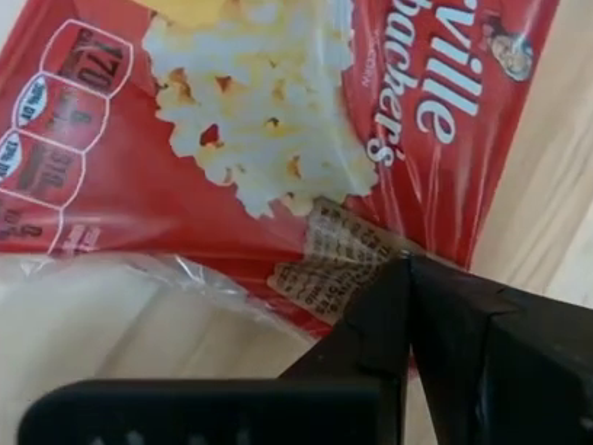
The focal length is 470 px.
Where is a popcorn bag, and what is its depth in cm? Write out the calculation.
Pixel: (244, 115)
Edges: (12, 32), (507, 151)
Size in pixels = sqrt((507 - 12)^2 + (151 - 32)^2) = 509 px
Physical size: about 10.9 cm
Depth = focal length * physical size / size in pixels = 470 * 10.9 / 509 = 10.1 cm
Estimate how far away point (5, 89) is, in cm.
9.4
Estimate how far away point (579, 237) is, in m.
0.121
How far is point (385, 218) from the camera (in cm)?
11.2
